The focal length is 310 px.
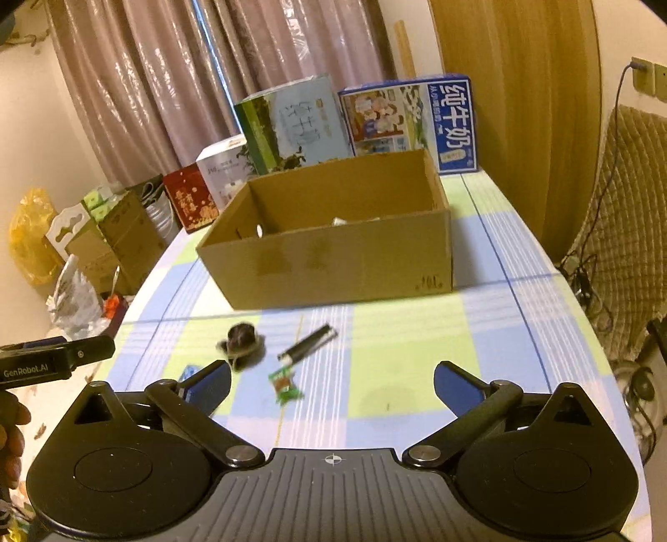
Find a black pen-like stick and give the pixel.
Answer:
[307, 343]

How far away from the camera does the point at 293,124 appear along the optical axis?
1.865 ft

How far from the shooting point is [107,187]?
120.2 centimetres

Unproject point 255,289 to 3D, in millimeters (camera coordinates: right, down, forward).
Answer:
(-111, 1, 441)

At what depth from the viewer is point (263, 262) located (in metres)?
0.400

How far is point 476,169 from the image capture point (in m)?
0.620

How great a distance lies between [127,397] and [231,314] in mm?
422

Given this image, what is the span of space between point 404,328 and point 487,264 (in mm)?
166

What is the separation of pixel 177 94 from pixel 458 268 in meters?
1.625

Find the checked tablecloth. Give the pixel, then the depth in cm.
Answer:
[417, 346], 35.6 cm

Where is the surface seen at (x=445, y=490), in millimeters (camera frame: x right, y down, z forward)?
(21, 37, 46)

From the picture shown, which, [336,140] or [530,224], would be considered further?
[530,224]

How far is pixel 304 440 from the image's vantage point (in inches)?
11.91

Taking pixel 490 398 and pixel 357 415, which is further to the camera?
pixel 357 415

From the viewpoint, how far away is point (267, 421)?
1.083ft

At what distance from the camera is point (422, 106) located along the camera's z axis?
54.8 centimetres

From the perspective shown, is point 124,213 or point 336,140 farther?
point 124,213

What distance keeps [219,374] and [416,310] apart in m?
0.326

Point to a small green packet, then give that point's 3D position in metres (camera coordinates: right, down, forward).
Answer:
[286, 388], at (-0.055, 0.119, 0.357)

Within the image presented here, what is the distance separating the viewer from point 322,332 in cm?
40.1
